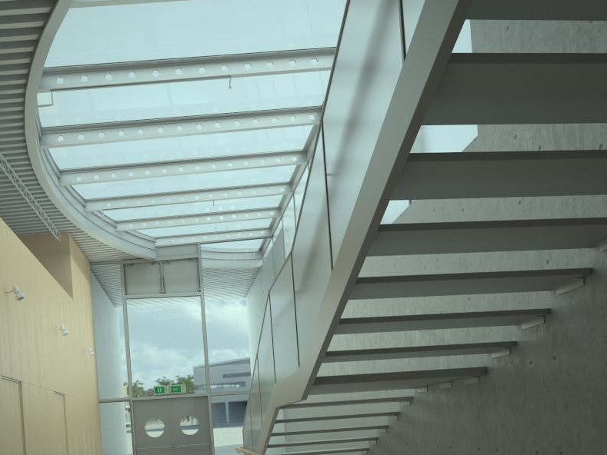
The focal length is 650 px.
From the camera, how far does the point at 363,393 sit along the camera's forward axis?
29.8 ft

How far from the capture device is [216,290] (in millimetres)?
17186

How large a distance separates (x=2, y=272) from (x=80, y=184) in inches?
189

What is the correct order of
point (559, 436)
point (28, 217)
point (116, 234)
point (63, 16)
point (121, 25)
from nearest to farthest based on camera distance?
point (559, 436) < point (63, 16) < point (121, 25) < point (28, 217) < point (116, 234)

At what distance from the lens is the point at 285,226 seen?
1572cm

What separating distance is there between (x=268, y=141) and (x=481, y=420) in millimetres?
7831

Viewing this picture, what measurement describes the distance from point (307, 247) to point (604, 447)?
2413mm

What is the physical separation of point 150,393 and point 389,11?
14.5 m

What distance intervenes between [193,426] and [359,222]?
13883mm

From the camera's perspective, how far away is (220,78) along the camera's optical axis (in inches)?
371

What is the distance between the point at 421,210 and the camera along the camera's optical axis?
23.1 feet

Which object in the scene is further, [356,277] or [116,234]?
[116,234]

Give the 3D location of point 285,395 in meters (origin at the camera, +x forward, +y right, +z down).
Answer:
(6.00, -0.16, 1.53)

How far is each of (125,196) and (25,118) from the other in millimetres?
5088

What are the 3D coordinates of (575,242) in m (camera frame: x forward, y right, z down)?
(4.03, 1.58, 0.10)

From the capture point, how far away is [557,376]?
14.5 ft

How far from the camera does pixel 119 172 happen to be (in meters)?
12.3

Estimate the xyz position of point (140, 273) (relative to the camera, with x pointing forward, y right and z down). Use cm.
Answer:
(1702, -418, 114)

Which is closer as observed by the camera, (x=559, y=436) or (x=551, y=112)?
(x=551, y=112)

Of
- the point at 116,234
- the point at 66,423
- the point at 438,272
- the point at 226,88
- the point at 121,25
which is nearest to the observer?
the point at 438,272

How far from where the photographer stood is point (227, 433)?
52.9 feet

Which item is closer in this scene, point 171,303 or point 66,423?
point 66,423

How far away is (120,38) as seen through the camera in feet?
28.3
